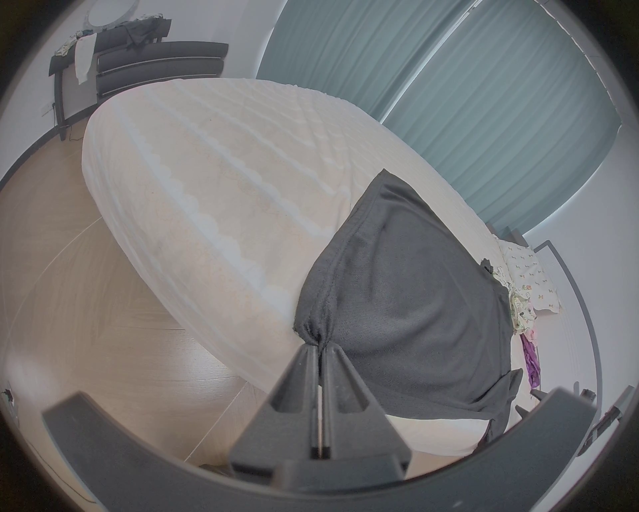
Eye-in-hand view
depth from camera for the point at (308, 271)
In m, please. 0.143
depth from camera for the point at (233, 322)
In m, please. 0.121
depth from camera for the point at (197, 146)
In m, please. 0.160
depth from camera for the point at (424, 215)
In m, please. 0.323
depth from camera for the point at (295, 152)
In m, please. 0.239
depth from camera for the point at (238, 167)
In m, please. 0.171
